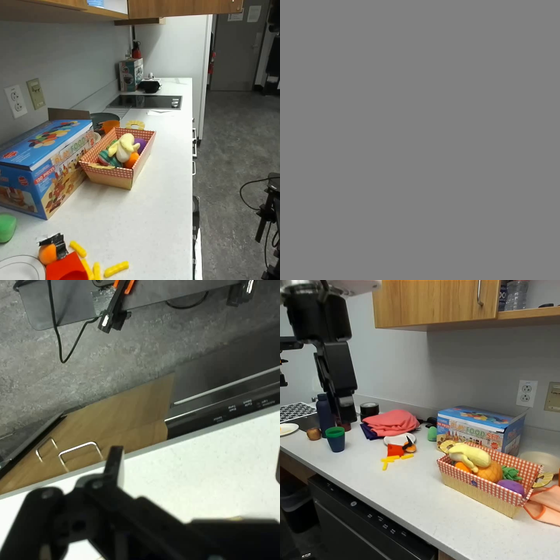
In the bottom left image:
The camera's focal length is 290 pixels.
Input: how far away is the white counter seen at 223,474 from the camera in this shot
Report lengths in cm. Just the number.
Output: 53.9
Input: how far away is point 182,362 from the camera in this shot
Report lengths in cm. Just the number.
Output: 137.5
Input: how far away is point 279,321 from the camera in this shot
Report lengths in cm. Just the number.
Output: 125.6
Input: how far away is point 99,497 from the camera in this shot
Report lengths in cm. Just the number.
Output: 10.8
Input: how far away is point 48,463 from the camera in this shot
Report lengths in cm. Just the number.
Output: 78.5
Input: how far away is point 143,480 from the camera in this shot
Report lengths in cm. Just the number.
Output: 56.8
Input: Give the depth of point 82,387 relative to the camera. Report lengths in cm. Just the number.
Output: 149.0
